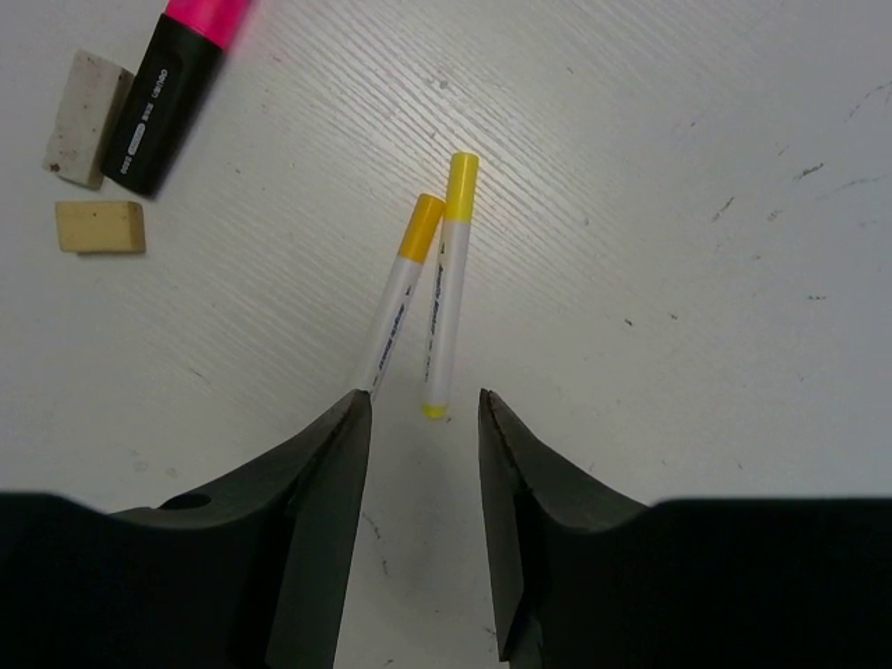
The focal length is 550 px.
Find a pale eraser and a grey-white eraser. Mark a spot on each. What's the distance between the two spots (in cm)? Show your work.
Pale eraser: pixel (91, 226), depth ≈ 23.9 cm
Grey-white eraser: pixel (98, 87), depth ≈ 23.3 cm
Offset across the image ≈ 5.9 cm
Depth offset = 23.9 − 23.3 = 0.6 cm
Total distance = √(offset across the image² + depth offset²) = √(5.9² + 0.6²) = 5.9 cm
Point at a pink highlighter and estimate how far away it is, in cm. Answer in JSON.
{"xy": [193, 35], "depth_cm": 22.6}
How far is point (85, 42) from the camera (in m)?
0.240
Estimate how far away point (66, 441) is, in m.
0.265
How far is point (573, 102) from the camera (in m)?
0.248
